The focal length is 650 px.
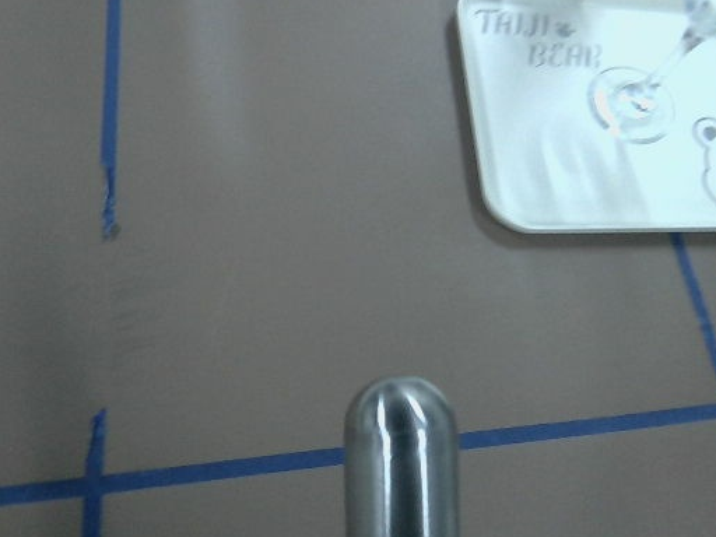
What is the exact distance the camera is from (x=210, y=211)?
0.430m

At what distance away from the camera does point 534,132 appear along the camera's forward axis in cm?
49.4

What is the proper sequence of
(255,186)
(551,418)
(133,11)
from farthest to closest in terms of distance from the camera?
(133,11), (255,186), (551,418)

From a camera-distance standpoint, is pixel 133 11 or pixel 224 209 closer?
pixel 224 209

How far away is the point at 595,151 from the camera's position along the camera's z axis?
496mm

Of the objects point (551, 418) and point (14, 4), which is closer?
point (551, 418)

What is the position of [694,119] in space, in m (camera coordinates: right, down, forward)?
(0.271, -0.120, 0.523)

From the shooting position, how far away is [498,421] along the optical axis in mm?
406

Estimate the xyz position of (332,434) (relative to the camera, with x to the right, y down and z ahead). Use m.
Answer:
(-0.015, 0.098, 0.387)

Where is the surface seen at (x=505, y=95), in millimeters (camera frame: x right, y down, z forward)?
(115, -134, 503)

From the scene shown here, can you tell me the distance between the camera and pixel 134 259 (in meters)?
0.410

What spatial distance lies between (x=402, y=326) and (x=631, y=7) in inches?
14.23

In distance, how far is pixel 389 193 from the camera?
456 millimetres

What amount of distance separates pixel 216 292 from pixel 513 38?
0.318m

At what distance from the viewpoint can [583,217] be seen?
1.543 ft

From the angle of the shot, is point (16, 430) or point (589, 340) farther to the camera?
point (589, 340)

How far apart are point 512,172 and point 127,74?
0.285 m

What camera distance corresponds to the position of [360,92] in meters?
0.485

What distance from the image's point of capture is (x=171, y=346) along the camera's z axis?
39.3 centimetres

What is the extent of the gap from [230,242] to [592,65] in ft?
1.080

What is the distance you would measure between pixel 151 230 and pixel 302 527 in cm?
20.5

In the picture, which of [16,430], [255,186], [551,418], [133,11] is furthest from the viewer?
[133,11]

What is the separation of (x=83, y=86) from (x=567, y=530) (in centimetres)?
42.8
